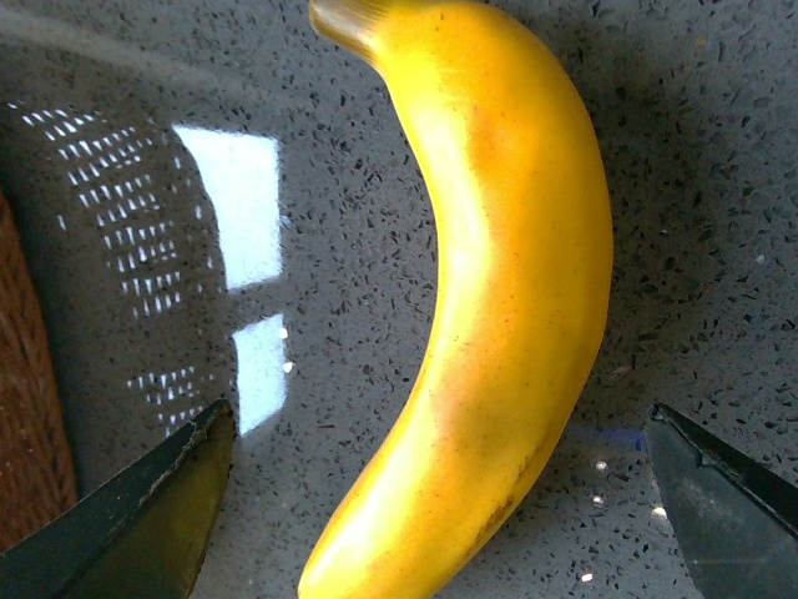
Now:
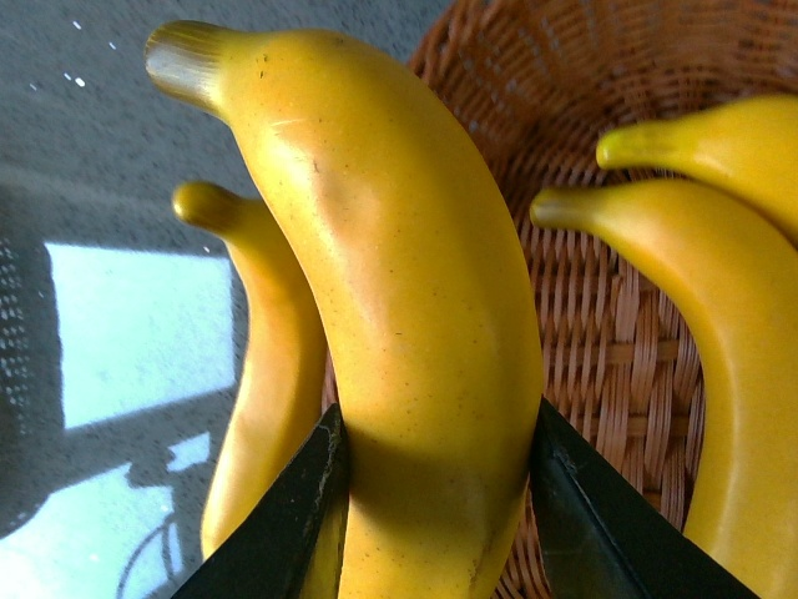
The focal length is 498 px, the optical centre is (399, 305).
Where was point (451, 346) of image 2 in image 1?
moved
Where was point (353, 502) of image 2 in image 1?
moved
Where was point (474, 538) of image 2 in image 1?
moved
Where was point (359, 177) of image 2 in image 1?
moved
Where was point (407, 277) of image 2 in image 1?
moved
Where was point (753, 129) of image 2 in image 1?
out of view
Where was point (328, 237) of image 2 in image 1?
moved
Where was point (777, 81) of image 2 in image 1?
out of view
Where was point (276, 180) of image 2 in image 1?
moved
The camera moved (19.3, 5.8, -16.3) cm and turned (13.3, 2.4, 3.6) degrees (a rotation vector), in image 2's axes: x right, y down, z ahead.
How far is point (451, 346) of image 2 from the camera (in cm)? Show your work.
In image 1: it moved, so can't triangulate
Depth by eye ≈ 8.2 cm
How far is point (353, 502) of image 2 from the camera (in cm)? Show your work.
In image 1: it moved, so can't triangulate
Depth by eye ≈ 9.4 cm
